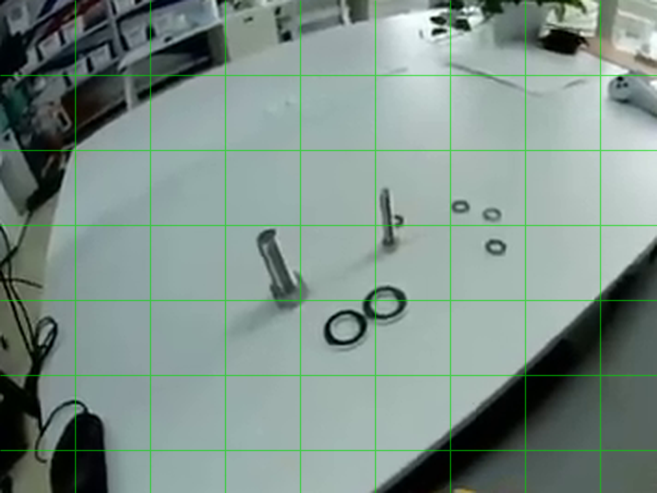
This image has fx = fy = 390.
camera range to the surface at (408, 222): 37.7 cm
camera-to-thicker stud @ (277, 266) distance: 31.2 cm
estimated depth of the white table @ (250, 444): 25.0 cm
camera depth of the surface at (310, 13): 281.8 cm
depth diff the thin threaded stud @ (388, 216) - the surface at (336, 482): 11.6 cm
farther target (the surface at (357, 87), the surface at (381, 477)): the surface at (357, 87)
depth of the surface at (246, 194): 47.9 cm
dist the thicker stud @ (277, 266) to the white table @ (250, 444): 13.6 cm
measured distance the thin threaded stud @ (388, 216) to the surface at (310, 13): 313.2 cm
